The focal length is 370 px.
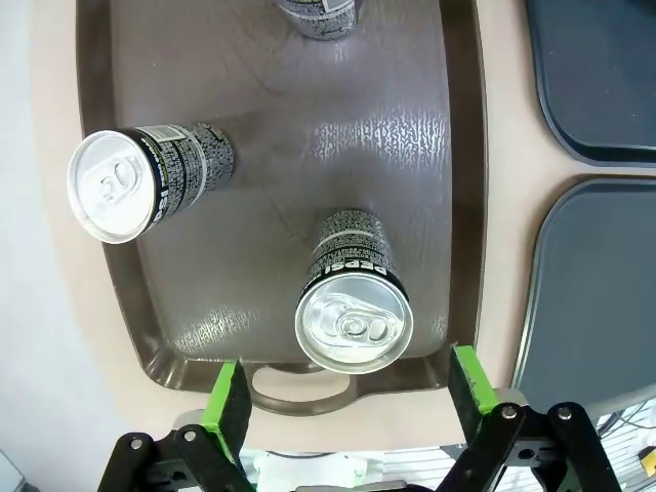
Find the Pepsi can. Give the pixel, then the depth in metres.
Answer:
(354, 297), 0.154 metres

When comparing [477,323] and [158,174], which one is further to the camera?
[477,323]

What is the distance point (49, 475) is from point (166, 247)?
71.1 cm

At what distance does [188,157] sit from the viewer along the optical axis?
0.176 m

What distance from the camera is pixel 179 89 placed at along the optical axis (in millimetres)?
238

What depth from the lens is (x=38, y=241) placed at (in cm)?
29.4

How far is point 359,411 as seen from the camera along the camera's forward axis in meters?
0.330

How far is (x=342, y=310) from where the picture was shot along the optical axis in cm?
15.5

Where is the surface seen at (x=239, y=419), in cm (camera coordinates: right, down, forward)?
(-3.3, 6.4, 12.8)

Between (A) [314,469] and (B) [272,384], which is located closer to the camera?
(B) [272,384]

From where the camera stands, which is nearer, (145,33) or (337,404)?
(145,33)

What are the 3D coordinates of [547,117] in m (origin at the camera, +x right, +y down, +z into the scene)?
(0.160, -0.097, 0.225)

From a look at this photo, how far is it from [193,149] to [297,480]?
1.608ft

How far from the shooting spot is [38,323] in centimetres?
33.2

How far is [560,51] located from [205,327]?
36.4cm

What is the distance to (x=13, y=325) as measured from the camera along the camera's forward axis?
34.1 centimetres

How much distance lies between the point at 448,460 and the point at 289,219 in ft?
1.748

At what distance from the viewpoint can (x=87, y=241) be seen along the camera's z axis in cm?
28.7

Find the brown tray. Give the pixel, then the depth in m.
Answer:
(288,154), 0.251 m
